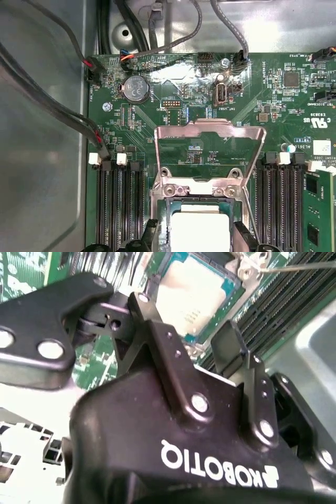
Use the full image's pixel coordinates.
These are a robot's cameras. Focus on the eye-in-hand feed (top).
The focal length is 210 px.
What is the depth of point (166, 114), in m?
0.167
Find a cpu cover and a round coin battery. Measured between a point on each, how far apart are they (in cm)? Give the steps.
Cpu cover: pixel (210, 129), depth ≈ 11.2 cm
Round coin battery: pixel (136, 87), depth ≈ 16.3 cm
Offset in the image plane ≈ 5.7 cm
Depth offset = 16.3 - 11.2 = 5.1 cm
Total distance = √(offset in the image plane² + depth offset²) = √(5.7² + 5.1²) = 7.6 cm
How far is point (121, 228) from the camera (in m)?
0.163
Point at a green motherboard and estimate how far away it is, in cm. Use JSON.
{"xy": [158, 105], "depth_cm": 16.8}
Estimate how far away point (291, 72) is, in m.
0.164
